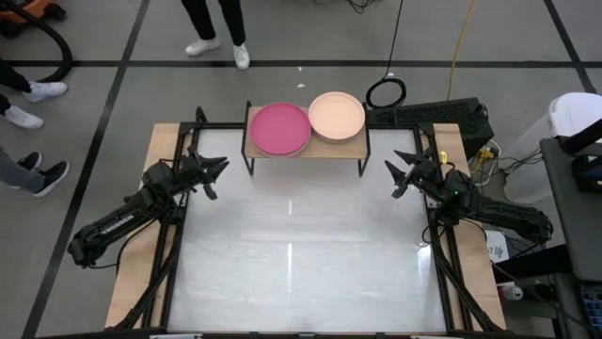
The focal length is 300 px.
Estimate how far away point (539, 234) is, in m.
0.838
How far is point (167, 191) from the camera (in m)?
0.870
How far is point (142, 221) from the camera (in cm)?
91.4
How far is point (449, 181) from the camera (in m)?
0.782
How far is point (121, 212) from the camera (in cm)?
84.6
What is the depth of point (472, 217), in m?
0.906
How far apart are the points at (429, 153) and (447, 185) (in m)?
0.123
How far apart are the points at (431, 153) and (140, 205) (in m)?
0.852
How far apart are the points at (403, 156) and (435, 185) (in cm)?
12.5
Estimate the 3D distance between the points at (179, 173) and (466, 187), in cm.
79.4
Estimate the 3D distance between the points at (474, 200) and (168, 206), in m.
0.899
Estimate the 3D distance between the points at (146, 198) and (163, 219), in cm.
11.0
